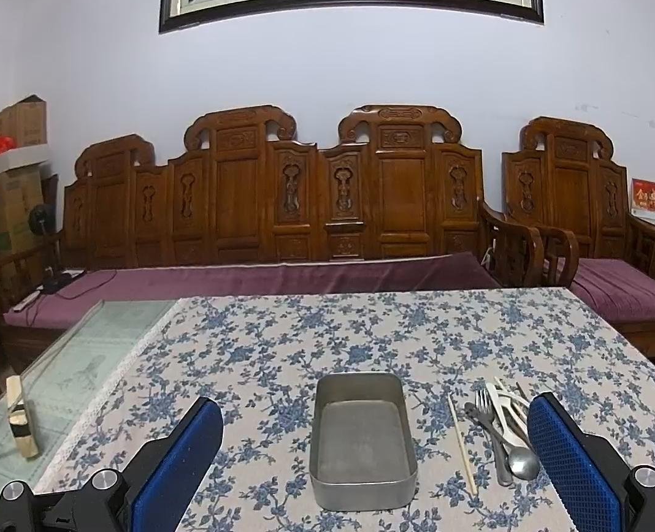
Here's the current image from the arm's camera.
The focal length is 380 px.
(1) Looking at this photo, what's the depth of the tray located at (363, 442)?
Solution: 472 millimetres.
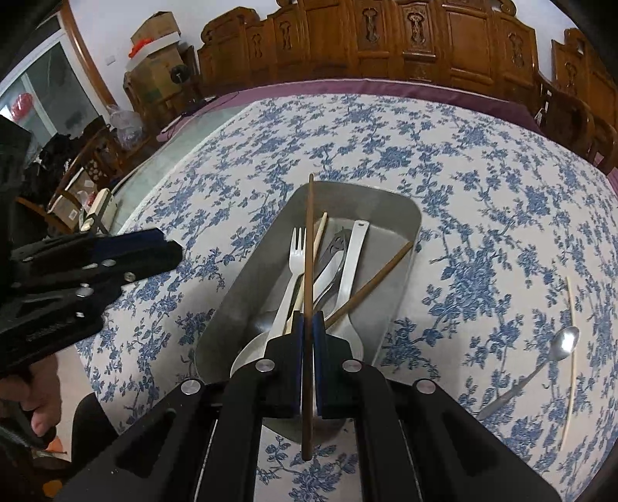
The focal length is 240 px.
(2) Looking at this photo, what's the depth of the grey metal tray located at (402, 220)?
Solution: 214 millimetres.
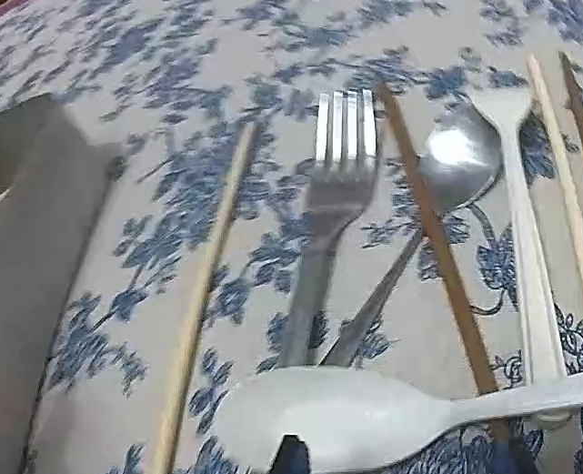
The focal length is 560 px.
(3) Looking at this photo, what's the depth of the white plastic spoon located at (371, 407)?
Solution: 152 millimetres.
